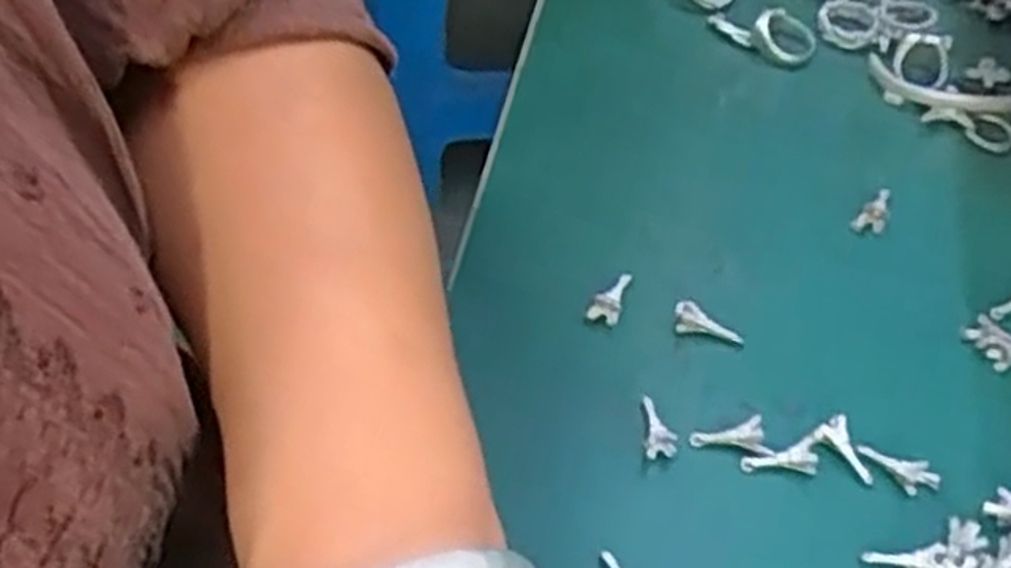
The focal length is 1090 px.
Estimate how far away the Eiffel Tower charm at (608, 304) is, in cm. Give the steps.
Endpoints: (626, 273), (607, 328)
Actual size ≈ 1.8 cm
Size in pixels = √((626 − 607)² + (328 − 273)²) = 58 px
Distance from the camera = focal length × actual size / size in pixels = 1090 × 1.8 / 58 = 33.8 cm
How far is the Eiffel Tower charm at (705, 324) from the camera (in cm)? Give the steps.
Endpoints: (672, 323), (741, 336)
Actual size ≈ 2.1 cm
Size in pixels = √((741 − 672)² + (336 − 323)²) = 70 px
Distance from the camera = focal length × actual size / size in pixels = 1090 × 2.1 / 70 = 32.7 cm
